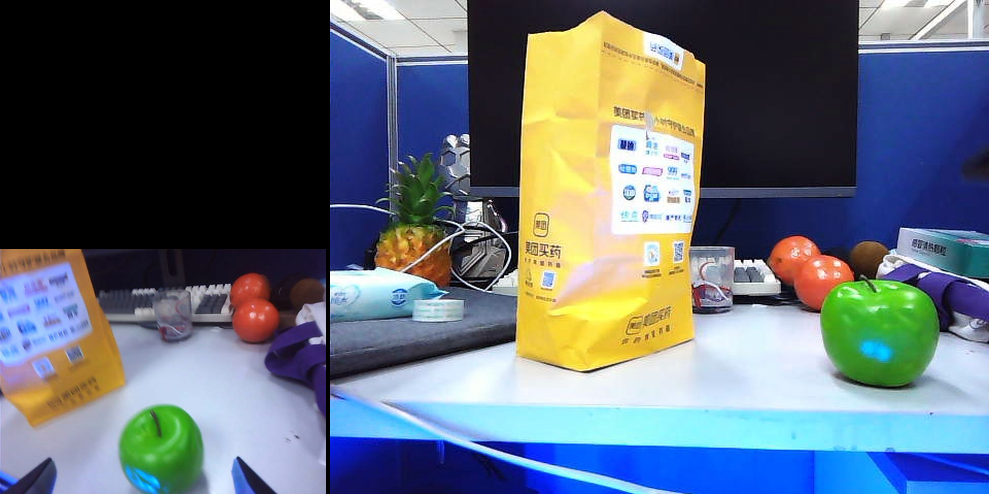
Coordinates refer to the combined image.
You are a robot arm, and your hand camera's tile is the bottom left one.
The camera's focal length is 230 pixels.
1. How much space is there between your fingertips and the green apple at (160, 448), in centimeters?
Roughly 9.3cm.
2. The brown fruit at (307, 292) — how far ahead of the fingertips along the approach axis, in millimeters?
That'd be 343mm.
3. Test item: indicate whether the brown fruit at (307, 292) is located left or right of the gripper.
For the brown fruit at (307, 292), it's right.
